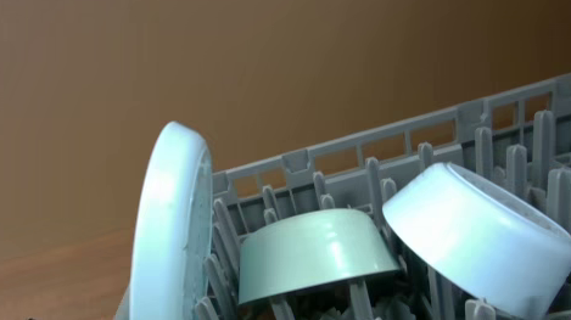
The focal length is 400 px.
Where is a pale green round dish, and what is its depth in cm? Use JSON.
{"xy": [319, 247], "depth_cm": 25.5}
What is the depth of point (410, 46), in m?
0.537
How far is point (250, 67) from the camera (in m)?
0.558
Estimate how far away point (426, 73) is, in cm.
55.1
